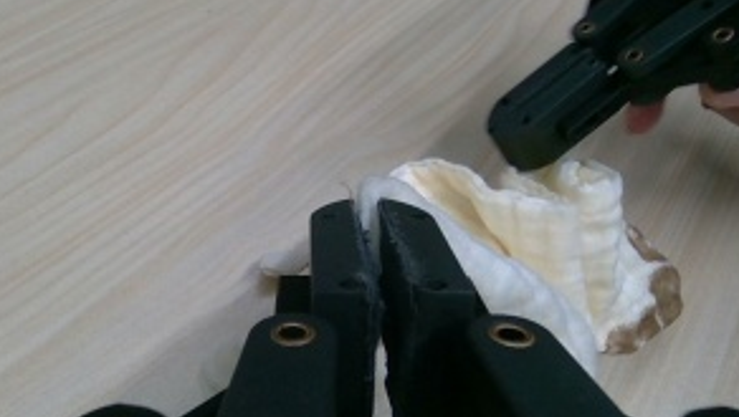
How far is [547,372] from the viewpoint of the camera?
6.7 centimetres

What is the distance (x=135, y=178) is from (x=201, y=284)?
57 millimetres

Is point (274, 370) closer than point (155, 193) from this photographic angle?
Yes

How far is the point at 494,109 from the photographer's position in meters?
0.194

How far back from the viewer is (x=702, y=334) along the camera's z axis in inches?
8.70

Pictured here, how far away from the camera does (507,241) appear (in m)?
0.156

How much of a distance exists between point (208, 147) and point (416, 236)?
0.160 m

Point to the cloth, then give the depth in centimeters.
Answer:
[542, 243], 15.4 centimeters

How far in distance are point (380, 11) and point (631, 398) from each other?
23.2cm

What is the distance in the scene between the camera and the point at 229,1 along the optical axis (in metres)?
0.301

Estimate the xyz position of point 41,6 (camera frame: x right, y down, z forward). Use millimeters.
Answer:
(-170, -105, 270)

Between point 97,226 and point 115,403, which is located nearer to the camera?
point 115,403

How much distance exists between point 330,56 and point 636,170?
0.524ft

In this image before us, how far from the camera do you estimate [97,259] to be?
19.0 centimetres

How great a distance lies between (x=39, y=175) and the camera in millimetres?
207

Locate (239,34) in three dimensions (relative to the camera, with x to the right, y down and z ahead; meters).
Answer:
(-0.069, -0.092, 0.283)

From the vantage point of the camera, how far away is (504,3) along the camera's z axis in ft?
1.139

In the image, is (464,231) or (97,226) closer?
(464,231)
